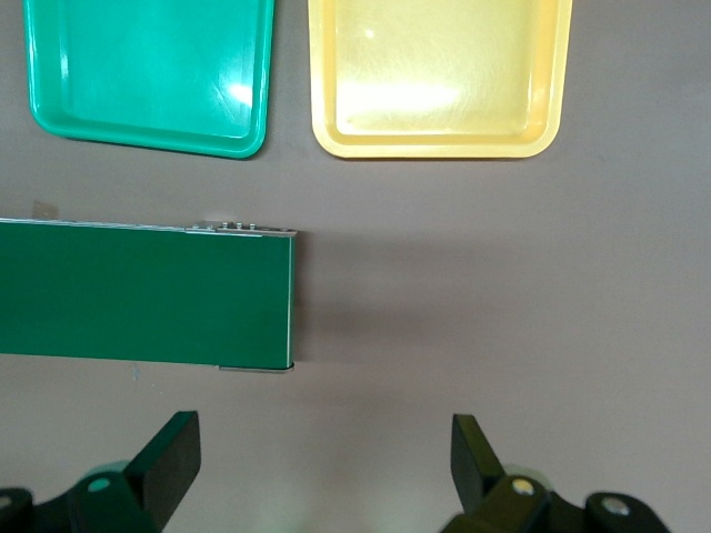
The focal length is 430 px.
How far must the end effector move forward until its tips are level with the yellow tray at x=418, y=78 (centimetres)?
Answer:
~33.4 centimeters
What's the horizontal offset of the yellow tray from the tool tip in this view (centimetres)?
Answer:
8.0 centimeters right
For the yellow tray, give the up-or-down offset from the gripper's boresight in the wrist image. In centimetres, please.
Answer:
23.1 centimeters up
